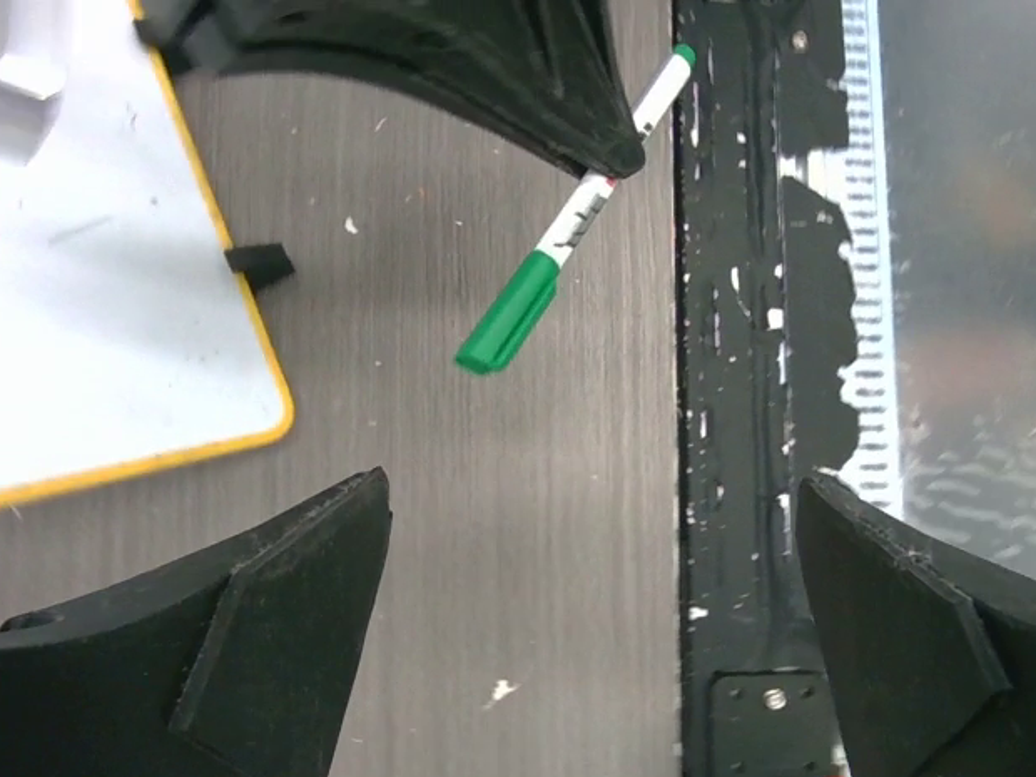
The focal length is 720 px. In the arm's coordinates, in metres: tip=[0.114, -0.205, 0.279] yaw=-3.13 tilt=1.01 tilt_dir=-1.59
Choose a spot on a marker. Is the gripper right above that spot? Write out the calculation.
Marker: at (487, 351)
Spot straight below the gripper: (580, 499)
Offset right in the picture ≈ -0.029 m
Offset up in the picture ≈ 0.040 m
Picture right, in the arm's axes = (cos(yaw), sin(yaw)) = (cos(-3.13), sin(-3.13)) = (-1.000, -0.012)
Picture up, in the arm's axes = (-sin(yaw), cos(yaw)) = (0.012, -1.000)
Move = offset right × picture right + offset up × picture up = -0.029 × (-1.000, -0.012) + 0.040 × (0.012, -1.000) = (0.029, -0.040) m
New position = tip + move = (0.114, -0.205) + (0.029, -0.040) = (0.143, -0.245) m
Distance to move = √(0.029² + (-0.040)²) = 0.049 m
Lined up (within 0.02 m)? 0.049 ≥ 0.02, so no
